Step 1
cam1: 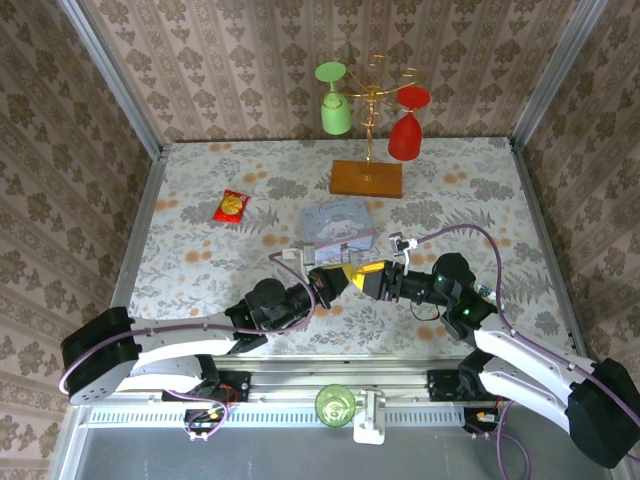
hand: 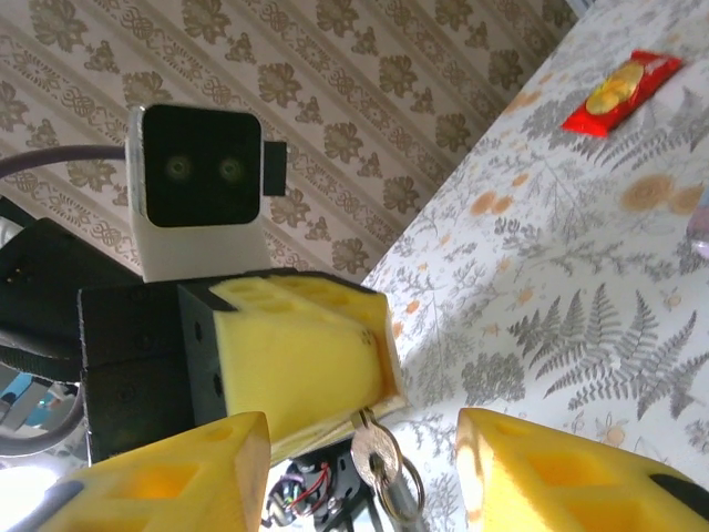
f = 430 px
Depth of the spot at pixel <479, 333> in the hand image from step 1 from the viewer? 41.7 cm or so.
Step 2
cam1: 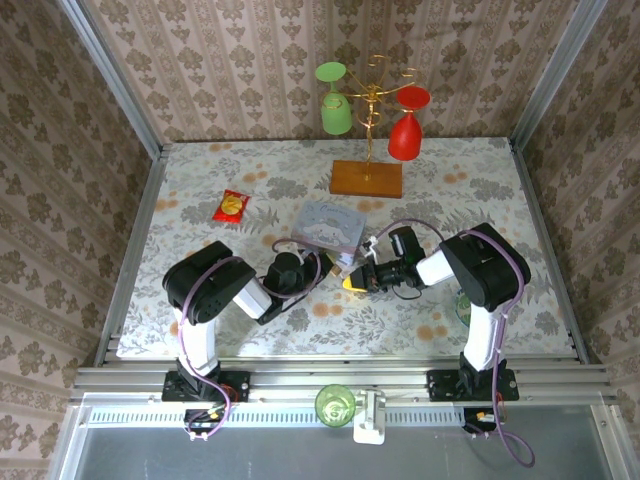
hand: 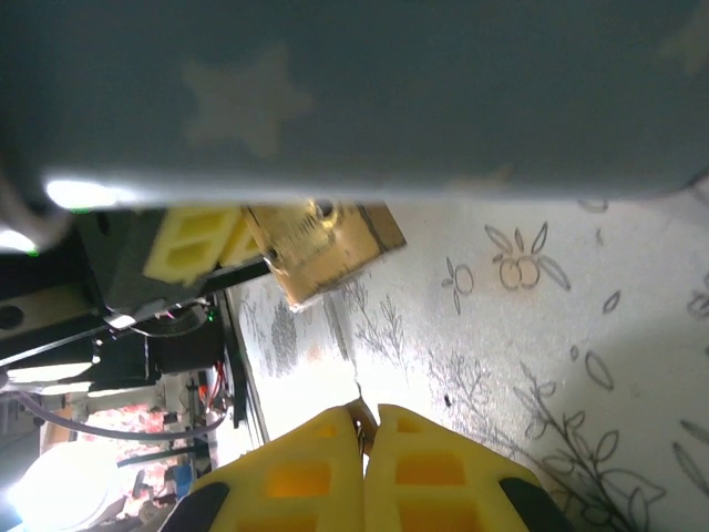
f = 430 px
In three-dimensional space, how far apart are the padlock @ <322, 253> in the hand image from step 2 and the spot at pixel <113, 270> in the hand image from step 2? Close to 4.4 cm.
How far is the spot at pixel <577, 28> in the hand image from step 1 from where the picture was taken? Close to 65.8 cm.
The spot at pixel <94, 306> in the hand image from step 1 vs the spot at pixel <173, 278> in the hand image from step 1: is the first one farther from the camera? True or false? False.
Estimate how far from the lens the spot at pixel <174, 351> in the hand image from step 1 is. That's 14.1 cm.
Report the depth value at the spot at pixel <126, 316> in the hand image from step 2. Depth: 10.6 cm.
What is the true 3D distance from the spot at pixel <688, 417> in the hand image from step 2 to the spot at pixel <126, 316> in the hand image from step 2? Somewhere around 11.1 cm.
